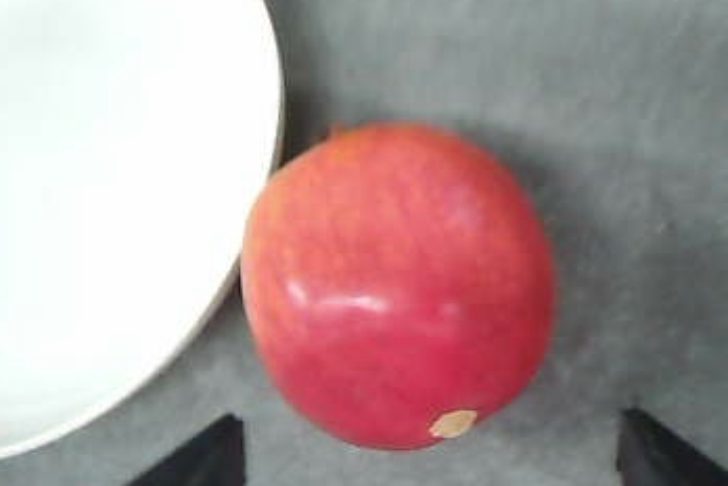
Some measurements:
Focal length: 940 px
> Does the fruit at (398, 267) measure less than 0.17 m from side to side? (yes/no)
Yes
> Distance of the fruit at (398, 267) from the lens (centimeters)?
20.3
